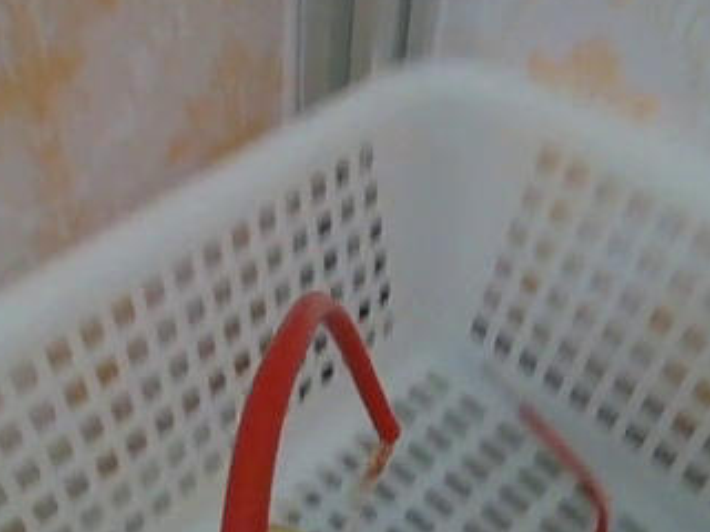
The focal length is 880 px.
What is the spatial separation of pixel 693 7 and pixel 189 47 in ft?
0.460

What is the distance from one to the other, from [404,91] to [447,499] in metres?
0.133

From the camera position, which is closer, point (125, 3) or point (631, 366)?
point (125, 3)

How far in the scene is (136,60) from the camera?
0.791 feet

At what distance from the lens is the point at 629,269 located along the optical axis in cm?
28.0

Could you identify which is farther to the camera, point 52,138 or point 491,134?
point 491,134

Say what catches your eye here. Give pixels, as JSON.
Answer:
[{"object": "red cable", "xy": [249, 497]}]

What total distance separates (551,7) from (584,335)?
0.106 metres

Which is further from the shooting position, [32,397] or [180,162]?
[180,162]

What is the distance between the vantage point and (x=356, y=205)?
0.284 m

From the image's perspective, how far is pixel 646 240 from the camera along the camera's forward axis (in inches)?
10.74

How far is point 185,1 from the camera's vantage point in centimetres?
24.5

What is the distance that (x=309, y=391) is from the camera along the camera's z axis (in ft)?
0.995

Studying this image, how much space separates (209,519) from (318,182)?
0.114 meters

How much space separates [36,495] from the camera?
9.02 inches

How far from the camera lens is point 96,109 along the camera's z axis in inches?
9.34

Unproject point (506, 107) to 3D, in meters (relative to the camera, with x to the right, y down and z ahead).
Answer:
(0.047, -0.050, 0.282)

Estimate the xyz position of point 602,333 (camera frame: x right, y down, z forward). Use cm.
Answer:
(7.9, 2.2, 29.4)
